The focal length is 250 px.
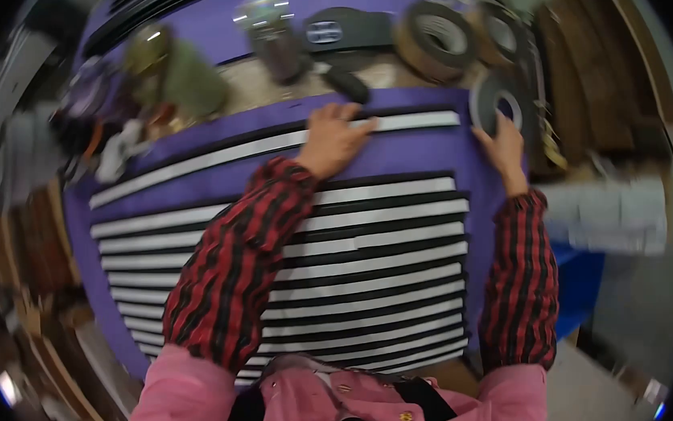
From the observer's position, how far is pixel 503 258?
28.7 centimetres

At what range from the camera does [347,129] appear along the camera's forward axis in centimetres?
34.4

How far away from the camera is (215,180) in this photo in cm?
38.3

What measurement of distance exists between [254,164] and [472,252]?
0.426 metres

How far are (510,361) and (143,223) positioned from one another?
2.007ft

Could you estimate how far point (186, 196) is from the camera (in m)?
0.381

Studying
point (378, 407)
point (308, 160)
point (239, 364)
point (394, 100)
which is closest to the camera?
point (378, 407)

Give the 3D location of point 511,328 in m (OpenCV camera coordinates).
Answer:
(0.198, 0.132, 0.204)

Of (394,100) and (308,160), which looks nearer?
(308,160)

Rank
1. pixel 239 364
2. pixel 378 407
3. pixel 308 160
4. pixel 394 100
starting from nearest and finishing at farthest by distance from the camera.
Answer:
pixel 378 407, pixel 239 364, pixel 308 160, pixel 394 100

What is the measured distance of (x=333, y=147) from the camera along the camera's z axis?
13.21 inches

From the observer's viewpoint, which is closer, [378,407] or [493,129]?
[378,407]

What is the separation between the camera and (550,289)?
218 millimetres

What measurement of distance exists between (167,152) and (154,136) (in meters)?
0.073

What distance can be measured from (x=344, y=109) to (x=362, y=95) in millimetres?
54

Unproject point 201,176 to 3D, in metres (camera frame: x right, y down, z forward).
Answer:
(-0.231, -0.060, 0.378)

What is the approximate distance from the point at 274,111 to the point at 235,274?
0.272 m

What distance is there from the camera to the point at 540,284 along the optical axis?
0.223 meters

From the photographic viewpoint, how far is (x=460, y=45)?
31.6 cm

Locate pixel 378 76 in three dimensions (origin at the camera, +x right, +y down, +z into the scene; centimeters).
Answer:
(7.2, -23.0, 37.7)

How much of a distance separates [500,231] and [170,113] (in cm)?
61.2

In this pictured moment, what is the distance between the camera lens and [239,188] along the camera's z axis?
39.0cm
